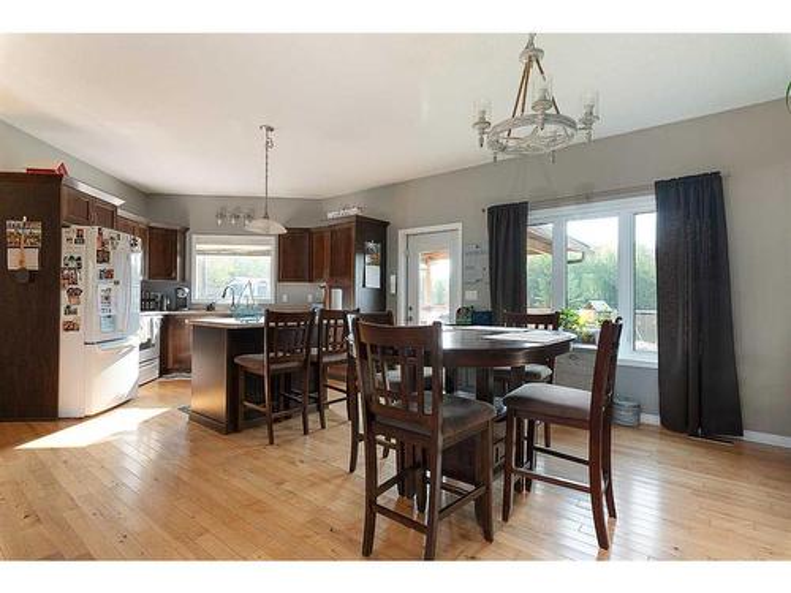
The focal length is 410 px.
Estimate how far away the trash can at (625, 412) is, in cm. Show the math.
Edges: (627, 398), (627, 426)
True size ≈ 23.9 cm
Size in the image = 426 - 398 = 28 px
Depth = focal length * true size / size in the image = 410 * 23.9 / 28 = 350.0 cm
